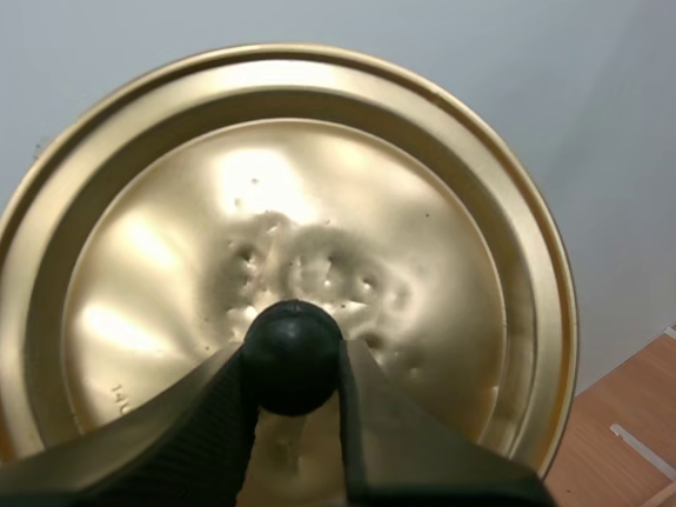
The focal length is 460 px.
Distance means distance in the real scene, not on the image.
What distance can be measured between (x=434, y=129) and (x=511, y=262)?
56mm

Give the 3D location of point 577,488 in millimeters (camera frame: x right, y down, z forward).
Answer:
(282, 277, 524)

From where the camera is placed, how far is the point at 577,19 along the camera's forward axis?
39.0 centimetres

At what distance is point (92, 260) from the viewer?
0.531 feet

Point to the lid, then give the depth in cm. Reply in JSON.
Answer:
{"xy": [278, 248], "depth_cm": 16.3}

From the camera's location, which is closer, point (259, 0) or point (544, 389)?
point (544, 389)

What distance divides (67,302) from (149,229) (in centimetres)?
3.8

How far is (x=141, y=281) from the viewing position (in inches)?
6.33

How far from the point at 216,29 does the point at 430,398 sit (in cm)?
25.7

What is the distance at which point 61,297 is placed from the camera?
15.9 cm

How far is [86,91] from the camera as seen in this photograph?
0.908ft

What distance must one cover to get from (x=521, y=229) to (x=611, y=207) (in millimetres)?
414

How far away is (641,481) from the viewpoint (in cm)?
50.2

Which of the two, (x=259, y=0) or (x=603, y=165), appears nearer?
(x=259, y=0)

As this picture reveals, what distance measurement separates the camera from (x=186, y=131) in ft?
0.540

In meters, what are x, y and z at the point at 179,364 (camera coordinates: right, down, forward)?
(-0.054, 0.038, 0.157)

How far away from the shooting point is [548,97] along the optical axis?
0.409 metres

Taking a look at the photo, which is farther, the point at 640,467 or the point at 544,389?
the point at 640,467
